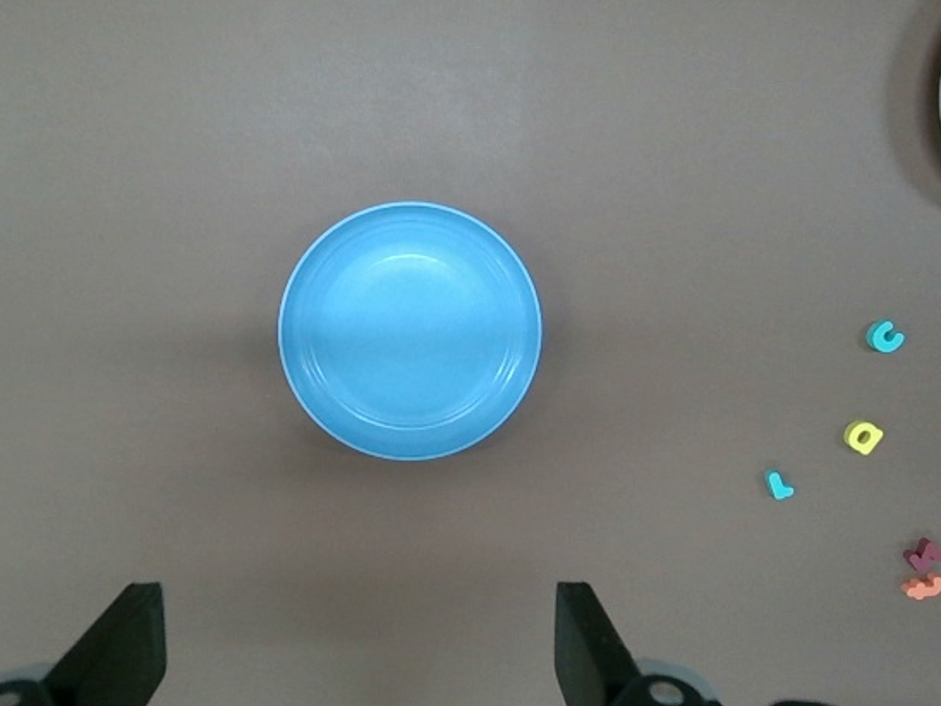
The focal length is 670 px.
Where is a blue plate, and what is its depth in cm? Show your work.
Pixel: (411, 330)
Endpoints: (318, 422), (501, 239)
Apparent size = sqrt((501 - 318)^2 + (422 - 239)^2) = 259 px
Actual size: about 19.7 cm
Distance = focal length * actual size / apparent size = 670 * 19.7 / 259 = 51.0 cm
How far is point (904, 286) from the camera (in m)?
0.524
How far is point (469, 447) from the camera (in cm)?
54.4
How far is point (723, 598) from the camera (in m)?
0.577
